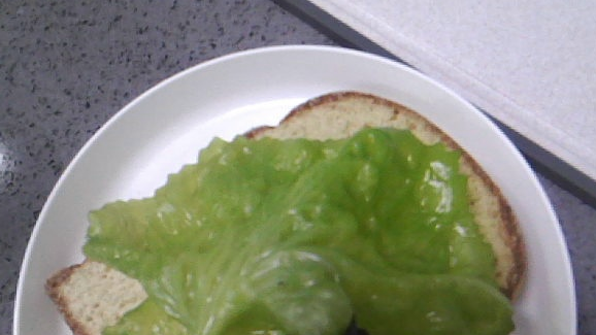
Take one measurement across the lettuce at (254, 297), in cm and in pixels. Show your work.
True size ≈ 10.8 cm
Endpoints: (104, 332), (487, 245)
Size in the image = sqrt((487 - 104)^2 + (332 - 245)^2) = 393 px
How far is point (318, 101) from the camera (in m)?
0.18
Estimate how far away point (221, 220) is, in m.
0.14
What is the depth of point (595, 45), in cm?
19.8
